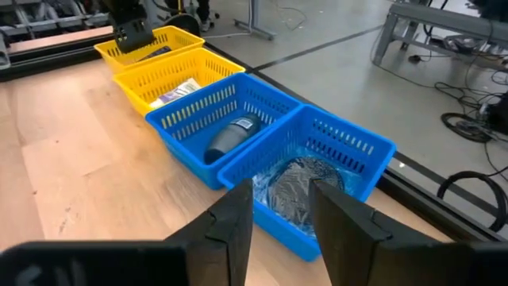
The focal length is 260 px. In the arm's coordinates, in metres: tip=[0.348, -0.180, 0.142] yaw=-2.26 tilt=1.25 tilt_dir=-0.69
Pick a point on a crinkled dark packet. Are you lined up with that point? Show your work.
Crinkled dark packet: at (298, 187)
Spot straight below the gripper: below the image
Gap right in the image ~ 0.038 m
Gap up in the image ~ 0.118 m
Image right, in the arm's axes = (cos(yaw), sin(yaw)) = (cos(-2.26), sin(-2.26)) = (-0.636, -0.772)
Image up, in the arm's axes = (-sin(yaw), cos(yaw)) = (0.772, -0.636)
Move = gap right * image right + gap up * image up = 0.038 * (-0.636, -0.772) + 0.118 * (0.772, -0.636) = (0.067, -0.104) m
Target = tip + move = (0.348, -0.180) + (0.067, -0.104) = (0.415, -0.284) m
Distance to move = sqrt(0.067**2 + (-0.104)**2) = 0.124 m
Lined up (within 0.02 m)? 0.124 >= 0.02, so no
